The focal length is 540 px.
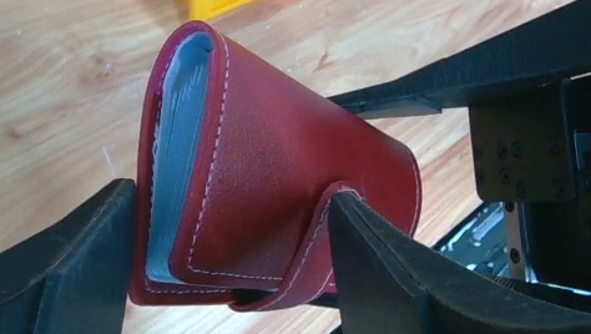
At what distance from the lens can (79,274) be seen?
0.293 ft

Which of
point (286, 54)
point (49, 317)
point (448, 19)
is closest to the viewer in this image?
point (49, 317)

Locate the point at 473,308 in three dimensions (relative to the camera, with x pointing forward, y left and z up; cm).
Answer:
(7.3, -2.3, -1.8)

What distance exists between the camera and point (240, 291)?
0.149m

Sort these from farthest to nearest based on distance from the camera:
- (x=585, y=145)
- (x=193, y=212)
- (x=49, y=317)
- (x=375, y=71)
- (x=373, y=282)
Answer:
(x=375, y=71) → (x=585, y=145) → (x=193, y=212) → (x=373, y=282) → (x=49, y=317)

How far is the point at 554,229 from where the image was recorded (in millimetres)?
214

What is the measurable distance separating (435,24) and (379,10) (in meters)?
0.073

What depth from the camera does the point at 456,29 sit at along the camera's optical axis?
0.564 meters

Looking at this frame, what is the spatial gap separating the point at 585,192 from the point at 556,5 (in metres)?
0.564

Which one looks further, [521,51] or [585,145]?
[585,145]

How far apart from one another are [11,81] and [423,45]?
1.239ft

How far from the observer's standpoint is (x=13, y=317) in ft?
0.216

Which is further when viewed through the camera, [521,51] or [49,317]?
[521,51]

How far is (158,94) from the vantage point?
13.8 centimetres

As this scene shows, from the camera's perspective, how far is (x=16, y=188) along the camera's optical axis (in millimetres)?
334

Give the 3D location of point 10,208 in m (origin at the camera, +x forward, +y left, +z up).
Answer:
(0.332, 0.184, -0.027)

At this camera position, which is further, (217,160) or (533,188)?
(533,188)

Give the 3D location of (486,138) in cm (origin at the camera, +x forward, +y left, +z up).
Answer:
(22.1, -7.5, 1.2)

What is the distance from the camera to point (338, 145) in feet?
0.533

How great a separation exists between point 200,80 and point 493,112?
5.04 inches

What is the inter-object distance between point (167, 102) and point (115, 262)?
4.5 centimetres

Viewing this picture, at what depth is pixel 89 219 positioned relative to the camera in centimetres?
11.3

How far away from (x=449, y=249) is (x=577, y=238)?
0.364 meters
